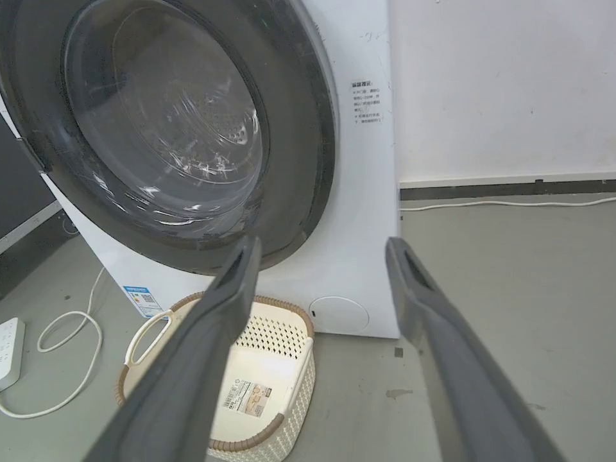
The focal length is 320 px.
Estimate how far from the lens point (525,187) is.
0.882 metres
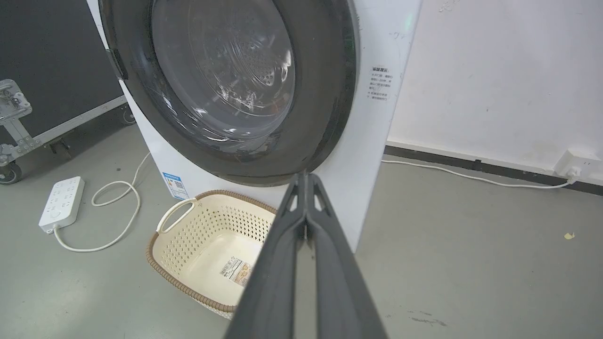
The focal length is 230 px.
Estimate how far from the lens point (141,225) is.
0.716 metres
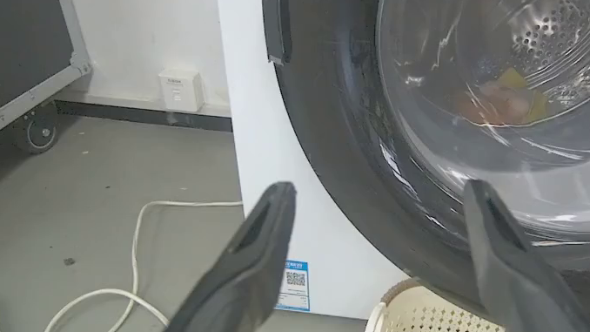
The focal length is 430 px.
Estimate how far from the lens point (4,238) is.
0.908 metres
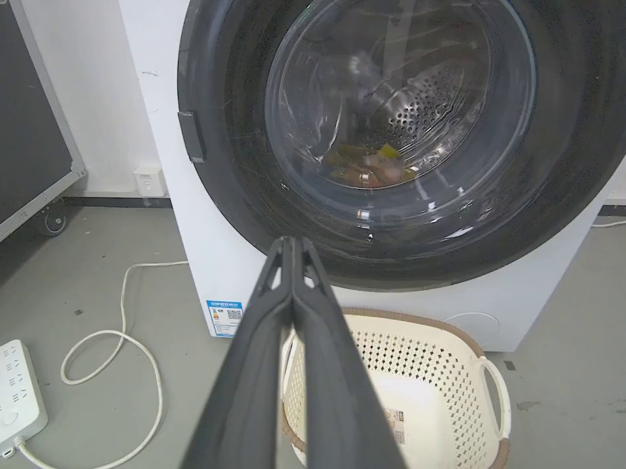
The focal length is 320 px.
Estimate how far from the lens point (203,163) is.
0.394 metres
